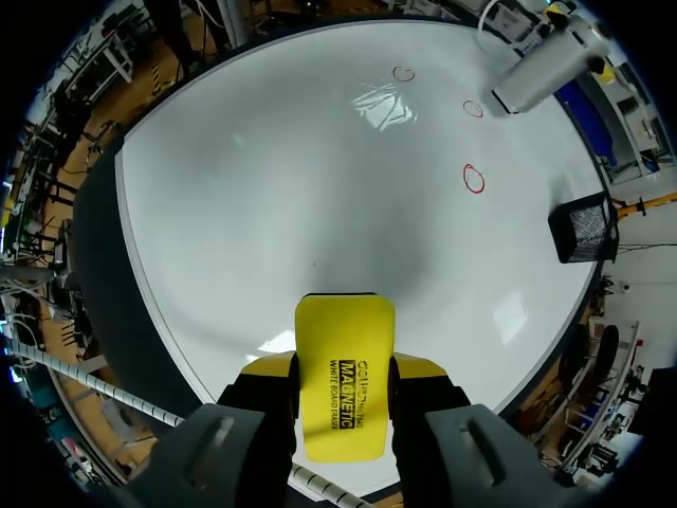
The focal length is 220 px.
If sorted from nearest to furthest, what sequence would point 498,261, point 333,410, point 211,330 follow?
point 333,410 < point 211,330 < point 498,261

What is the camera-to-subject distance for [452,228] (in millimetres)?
188

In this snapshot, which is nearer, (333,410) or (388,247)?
(333,410)

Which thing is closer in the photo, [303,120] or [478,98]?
[303,120]

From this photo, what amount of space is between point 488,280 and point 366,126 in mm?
194

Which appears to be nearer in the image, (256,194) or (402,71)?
(256,194)

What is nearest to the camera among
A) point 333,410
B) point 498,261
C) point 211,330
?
point 333,410

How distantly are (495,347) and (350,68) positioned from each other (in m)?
0.358

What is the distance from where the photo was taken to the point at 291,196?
0.179m

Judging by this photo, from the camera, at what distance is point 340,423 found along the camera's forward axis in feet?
0.297

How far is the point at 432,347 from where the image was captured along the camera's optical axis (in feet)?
0.591

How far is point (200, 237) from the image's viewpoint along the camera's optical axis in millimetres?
170

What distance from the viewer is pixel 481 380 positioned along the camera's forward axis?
0.599ft

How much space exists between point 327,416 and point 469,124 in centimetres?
30.7

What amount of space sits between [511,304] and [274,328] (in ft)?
0.790

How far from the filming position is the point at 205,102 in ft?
0.584

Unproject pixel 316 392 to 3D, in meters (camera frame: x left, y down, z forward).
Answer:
(0.013, 0.063, 0.092)

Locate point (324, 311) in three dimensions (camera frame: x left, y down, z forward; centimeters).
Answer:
(0.9, 2.3, 9.7)

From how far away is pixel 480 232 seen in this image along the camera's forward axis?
191 millimetres

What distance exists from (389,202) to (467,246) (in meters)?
0.085

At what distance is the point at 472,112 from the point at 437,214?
0.165 meters

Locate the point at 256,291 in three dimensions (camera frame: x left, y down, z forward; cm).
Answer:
(7.2, 2.6, 17.2)

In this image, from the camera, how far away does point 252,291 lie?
171 mm
